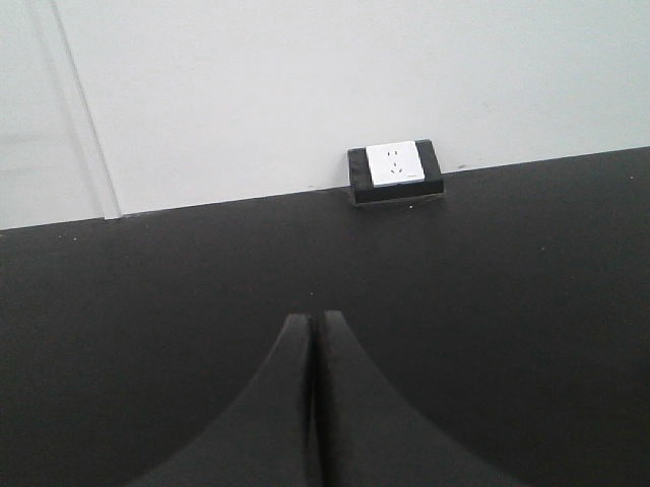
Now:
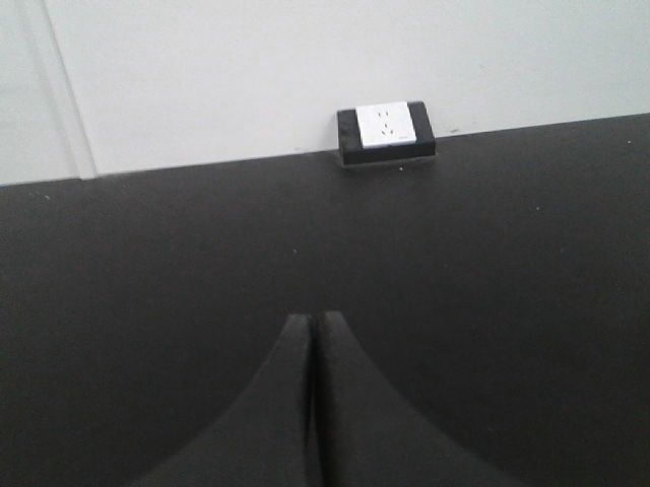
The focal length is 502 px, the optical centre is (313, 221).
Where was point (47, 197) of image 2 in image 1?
[74, 237]
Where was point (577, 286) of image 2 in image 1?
[580, 326]
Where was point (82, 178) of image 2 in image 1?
[106, 218]
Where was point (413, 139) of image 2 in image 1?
[422, 177]
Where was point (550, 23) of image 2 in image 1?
[551, 64]
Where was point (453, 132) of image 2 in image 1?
[460, 168]
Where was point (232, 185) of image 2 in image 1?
[248, 223]
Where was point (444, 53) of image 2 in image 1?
[449, 94]
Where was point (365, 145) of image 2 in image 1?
[375, 184]
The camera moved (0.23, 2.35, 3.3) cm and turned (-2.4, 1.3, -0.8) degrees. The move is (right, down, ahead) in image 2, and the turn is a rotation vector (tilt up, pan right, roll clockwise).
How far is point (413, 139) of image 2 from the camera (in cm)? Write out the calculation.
In image 1: (422, 177)
Lens distortion: small
With the camera's turn undone = (422, 177) rotated by (2.4, -1.3, 0.8) degrees = (411, 157)
Parallax in y = 157 − 139 = 18 px
Pixels from centre = 157 − 221 = -64 px
Depth = (focal length × move down − pixels from centre × move ahead) ÷ parallax = (502 × 2.35 − (-64) × 3.3) ÷ 18 = (1179.7 − (-211.2)) ÷ 18 = 1390.9 ÷ 18 = 77.3 cm
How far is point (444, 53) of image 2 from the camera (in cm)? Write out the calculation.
In image 1: (449, 94)
Lens distortion: small
With the camera's turn undone = (449, 94) rotated by (2.4, -1.3, 0.8) degrees = (440, 74)
Parallax in y = 74 − 53 = 21 px
Pixels from centre = 74 − 221 = -147 px
Depth = (focal length × move down − pixels from centre × move ahead) ÷ parallax = (502 × 2.35 − (-147) × 3.3) ÷ 21 = (1179.7 − (-485.1)) ÷ 21 = 1664.8 ÷ 21 = 79.3 cm
